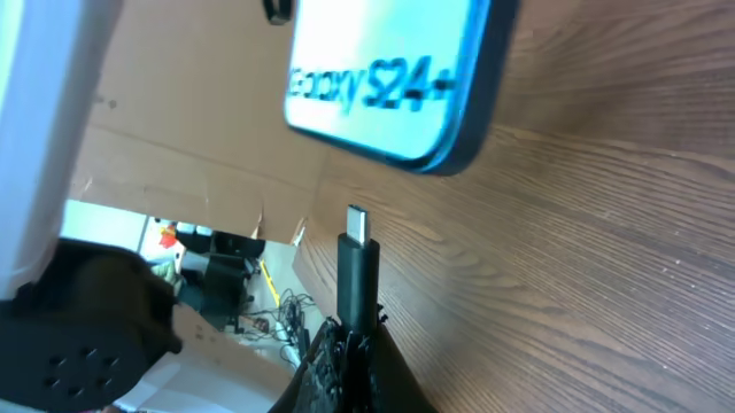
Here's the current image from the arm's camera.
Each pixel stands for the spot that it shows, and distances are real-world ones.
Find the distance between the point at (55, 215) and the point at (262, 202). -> 25.5 in.
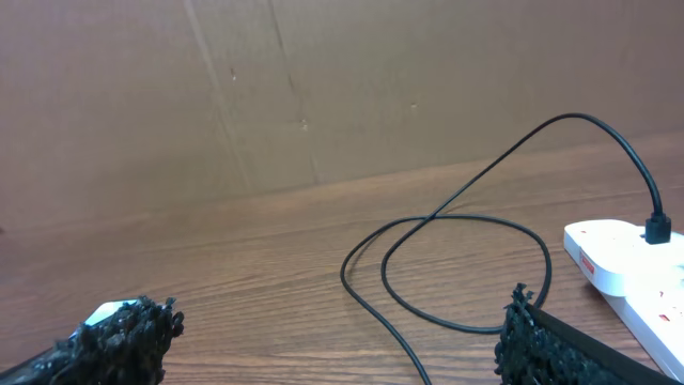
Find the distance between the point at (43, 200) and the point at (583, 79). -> 43.3 in.
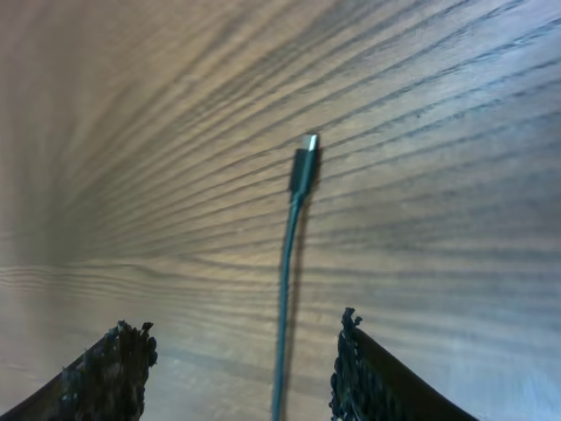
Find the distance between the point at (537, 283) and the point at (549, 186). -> 1.4 in.
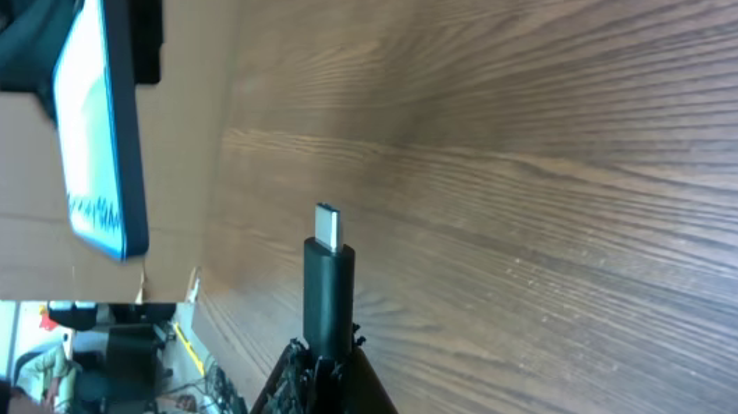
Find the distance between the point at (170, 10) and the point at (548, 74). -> 29.2 in.
